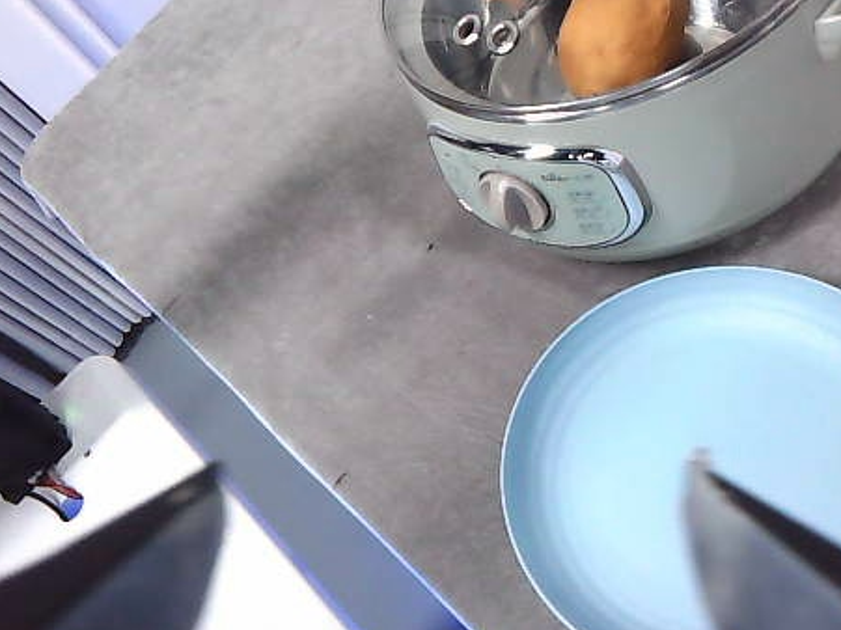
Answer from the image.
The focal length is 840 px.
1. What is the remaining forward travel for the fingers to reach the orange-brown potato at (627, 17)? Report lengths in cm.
34.2 cm.
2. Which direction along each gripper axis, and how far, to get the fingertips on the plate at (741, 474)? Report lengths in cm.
Right: 13.3 cm, then down: 13.5 cm, then forward: 22.4 cm.
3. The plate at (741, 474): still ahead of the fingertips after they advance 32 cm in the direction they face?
No.
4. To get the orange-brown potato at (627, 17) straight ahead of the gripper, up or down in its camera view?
Up.
